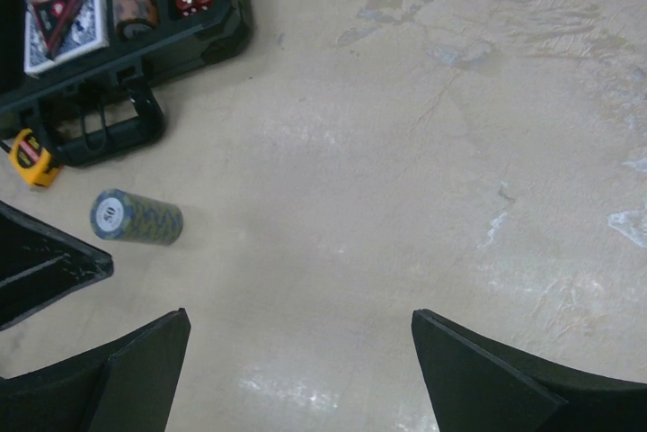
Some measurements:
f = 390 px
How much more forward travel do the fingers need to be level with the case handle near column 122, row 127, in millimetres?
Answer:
Approx. 243 mm.
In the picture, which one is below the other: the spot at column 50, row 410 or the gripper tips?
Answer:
The spot at column 50, row 410.
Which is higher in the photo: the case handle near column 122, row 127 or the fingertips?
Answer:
The case handle near column 122, row 127.
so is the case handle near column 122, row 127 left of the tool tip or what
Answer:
Yes.
